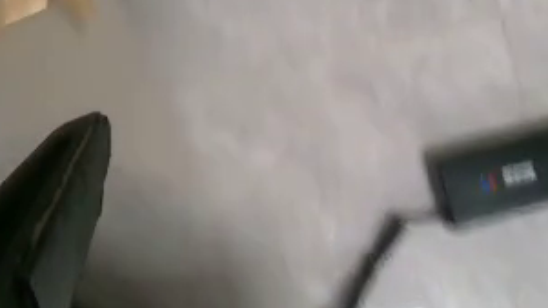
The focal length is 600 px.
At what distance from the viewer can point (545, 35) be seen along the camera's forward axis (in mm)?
808

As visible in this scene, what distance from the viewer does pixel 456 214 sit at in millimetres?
759

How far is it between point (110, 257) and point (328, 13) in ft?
1.43

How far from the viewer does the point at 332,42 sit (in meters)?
0.81

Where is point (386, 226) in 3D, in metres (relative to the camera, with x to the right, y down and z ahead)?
(0.146, 0.094, 0.776)

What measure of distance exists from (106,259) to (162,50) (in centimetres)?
28.5

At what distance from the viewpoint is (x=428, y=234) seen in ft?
2.53

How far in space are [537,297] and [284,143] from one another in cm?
37.7

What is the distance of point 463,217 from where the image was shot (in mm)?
757

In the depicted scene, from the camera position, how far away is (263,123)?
0.80 m

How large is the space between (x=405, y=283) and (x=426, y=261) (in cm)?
4.0

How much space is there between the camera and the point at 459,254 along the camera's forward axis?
76.4cm

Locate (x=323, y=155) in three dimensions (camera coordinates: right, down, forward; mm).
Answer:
(65, 2, 793)

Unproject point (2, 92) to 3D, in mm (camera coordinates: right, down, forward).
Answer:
(-358, -82, 804)

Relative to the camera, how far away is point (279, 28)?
0.82m

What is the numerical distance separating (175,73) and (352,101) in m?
0.24

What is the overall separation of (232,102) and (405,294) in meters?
0.33

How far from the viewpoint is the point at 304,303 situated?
77.4 centimetres
